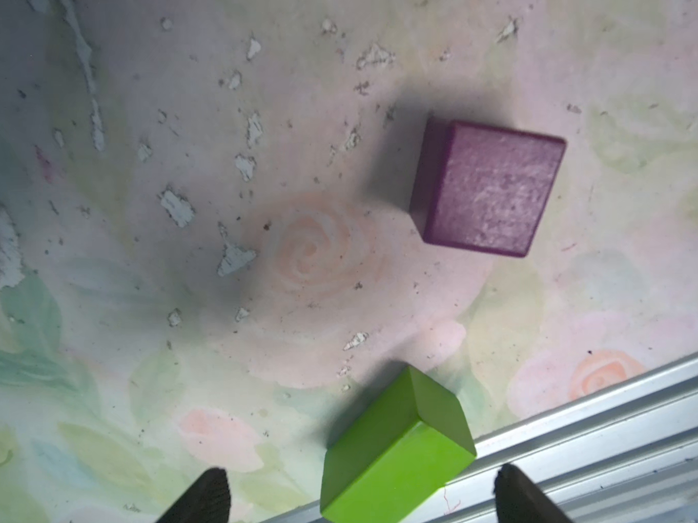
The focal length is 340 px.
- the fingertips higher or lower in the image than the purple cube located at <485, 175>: Lower
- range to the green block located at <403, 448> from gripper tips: 3 cm
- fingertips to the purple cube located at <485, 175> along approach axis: 2 cm
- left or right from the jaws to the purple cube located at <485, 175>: Right
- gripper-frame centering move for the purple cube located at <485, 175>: Right: 3 cm / up: 7 cm
